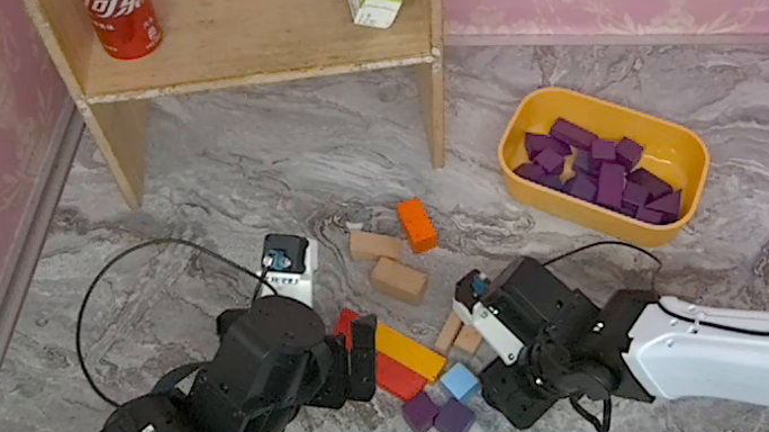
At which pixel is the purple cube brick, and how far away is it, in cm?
(453, 419), 86.2 cm
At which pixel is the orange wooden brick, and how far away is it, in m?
(421, 233), 1.001 m
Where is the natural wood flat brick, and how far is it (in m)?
(398, 278), 0.960 m
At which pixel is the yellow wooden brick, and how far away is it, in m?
(392, 344), 0.925 m
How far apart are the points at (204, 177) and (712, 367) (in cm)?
71.3
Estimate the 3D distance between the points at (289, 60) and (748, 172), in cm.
60.3
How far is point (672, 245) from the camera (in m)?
1.010
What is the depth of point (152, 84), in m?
0.897
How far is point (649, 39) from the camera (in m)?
1.250
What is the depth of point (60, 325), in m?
0.953
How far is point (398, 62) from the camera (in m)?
0.921
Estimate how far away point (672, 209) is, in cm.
102.2
